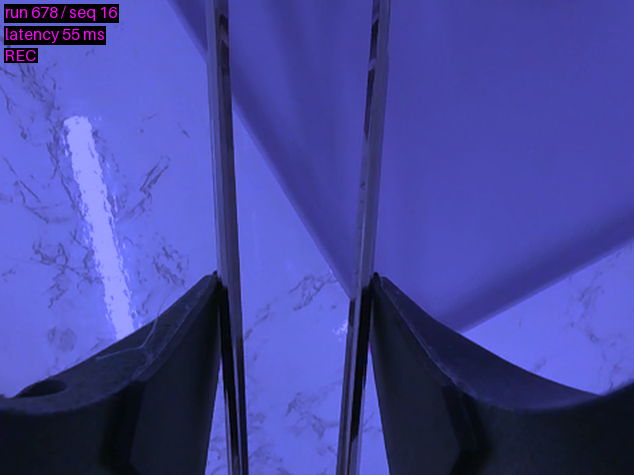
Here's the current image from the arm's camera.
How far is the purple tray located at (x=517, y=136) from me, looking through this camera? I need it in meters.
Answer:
0.217
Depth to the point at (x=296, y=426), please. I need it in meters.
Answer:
0.260
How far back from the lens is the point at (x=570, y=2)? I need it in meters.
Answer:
0.200
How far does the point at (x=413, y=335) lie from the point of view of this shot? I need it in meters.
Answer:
0.100
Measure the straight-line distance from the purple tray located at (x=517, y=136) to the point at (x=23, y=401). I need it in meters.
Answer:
0.205
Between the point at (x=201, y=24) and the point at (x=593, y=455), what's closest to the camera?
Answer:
point at (x=593, y=455)
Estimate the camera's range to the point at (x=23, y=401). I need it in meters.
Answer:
0.060
